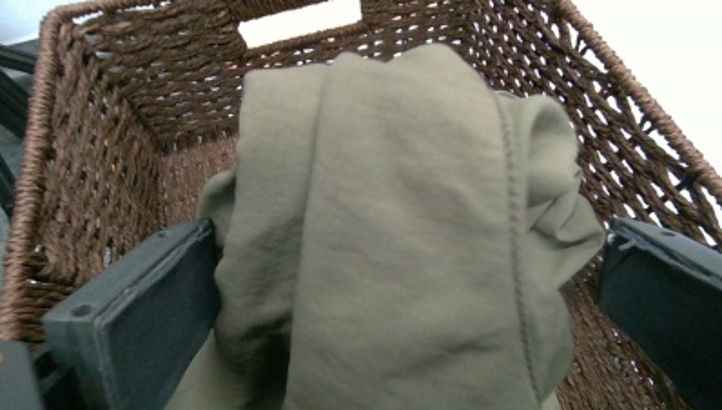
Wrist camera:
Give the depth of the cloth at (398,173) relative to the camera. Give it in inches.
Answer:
About 2.8 inches from the camera.
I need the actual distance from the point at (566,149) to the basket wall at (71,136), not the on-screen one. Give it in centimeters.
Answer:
Approximately 22.0 centimeters.
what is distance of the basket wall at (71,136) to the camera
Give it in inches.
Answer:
Depth: 7.7 inches.
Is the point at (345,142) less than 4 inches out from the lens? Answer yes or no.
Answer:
Yes
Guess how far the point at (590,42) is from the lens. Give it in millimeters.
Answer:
It's 180 millimeters away.
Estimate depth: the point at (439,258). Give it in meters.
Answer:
Roughly 0.069 meters.
